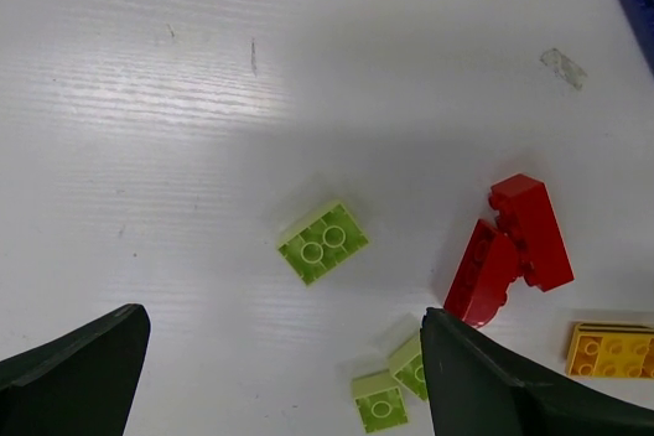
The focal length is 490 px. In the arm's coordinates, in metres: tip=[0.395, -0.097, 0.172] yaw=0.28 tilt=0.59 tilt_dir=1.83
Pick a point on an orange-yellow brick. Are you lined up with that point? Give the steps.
Orange-yellow brick: pixel (611, 351)
Spot straight below the gripper: (283, 215)
Offset right in the image ≈ 0.209 m
Offset up in the image ≈ -0.082 m
Image right, in the arm's axes = (cos(yaw), sin(yaw)) = (cos(0.28), sin(0.28)) = (0.961, 0.276)
Image up, in the arm's axes = (-sin(yaw), cos(yaw)) = (-0.276, 0.961)
Move = offset right × image right + offset up × image up = 0.209 × (0.961, 0.276) + (-0.082) × (-0.276, 0.961) = (0.223, -0.021) m
Goal = tip + move = (0.395, -0.097) + (0.223, -0.021) = (0.618, -0.118) m
Distance to move = √(0.223² + (-0.021)²) = 0.224 m
Lined up (within 0.02 m)? 0.224 ≥ 0.02, so no
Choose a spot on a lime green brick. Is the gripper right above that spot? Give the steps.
Lime green brick: pixel (327, 237)
Spot straight below the gripper: (283, 215)
Offset right in the image ≈ 0.026 m
Offset up in the image ≈ -0.008 m
Image right, in the arm's axes = (cos(yaw), sin(yaw)) = (cos(0.28), sin(0.28)) = (0.961, 0.276)
Image up, in the arm's axes = (-sin(yaw), cos(yaw)) = (-0.276, 0.961)
Move = offset right × image right + offset up × image up = 0.026 × (0.961, 0.276) + (-0.008) × (-0.276, 0.961) = (0.027, -0.001) m
Goal = tip + move = (0.395, -0.097) + (0.027, -0.001) = (0.422, -0.098) m
Distance to move = √(0.027² + (-0.001)²) = 0.027 m
Lined up (within 0.02 m)? 0.027 ≥ 0.02, so no
